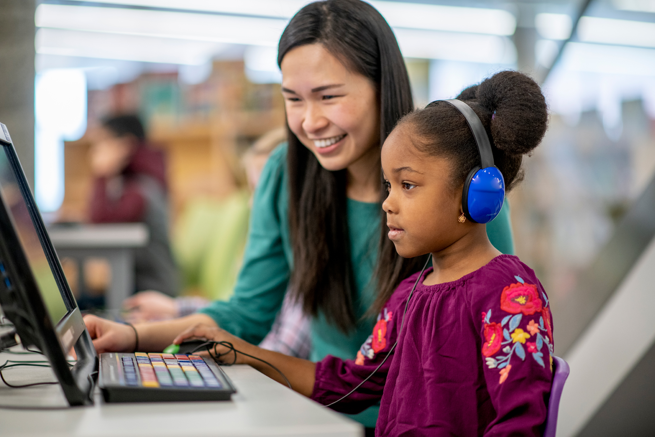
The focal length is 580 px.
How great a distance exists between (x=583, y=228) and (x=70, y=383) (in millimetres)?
3112

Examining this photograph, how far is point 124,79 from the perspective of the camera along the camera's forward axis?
4.83 m

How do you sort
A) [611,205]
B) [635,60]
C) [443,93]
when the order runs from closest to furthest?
1. [635,60]
2. [611,205]
3. [443,93]

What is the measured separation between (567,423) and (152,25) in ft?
12.5

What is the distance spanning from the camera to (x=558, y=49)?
7.30 ft

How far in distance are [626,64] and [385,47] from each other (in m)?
1.82

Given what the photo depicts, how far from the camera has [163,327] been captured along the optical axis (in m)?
1.08

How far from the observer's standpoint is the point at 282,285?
1.37 metres

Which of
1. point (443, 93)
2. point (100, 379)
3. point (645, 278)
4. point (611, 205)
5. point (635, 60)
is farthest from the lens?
point (443, 93)

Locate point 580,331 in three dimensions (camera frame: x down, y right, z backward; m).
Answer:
(0.34, 0.77, -1.77)

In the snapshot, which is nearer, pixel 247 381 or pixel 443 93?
pixel 247 381

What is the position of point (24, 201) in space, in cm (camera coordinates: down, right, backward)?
(-2, -43, -82)

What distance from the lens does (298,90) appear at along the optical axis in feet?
3.63

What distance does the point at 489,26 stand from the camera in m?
4.21

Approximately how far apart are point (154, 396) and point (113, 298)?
197cm

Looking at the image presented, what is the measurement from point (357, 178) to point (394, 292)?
0.33 meters

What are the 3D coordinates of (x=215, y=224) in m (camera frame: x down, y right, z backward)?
(0.04, -0.72, -3.74)

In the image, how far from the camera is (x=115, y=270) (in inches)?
100

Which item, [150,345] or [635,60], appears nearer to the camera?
[150,345]

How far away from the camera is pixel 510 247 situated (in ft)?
3.36

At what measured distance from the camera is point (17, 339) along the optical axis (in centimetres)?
105

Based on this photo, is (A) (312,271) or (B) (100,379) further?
(A) (312,271)

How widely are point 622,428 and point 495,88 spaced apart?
99 centimetres
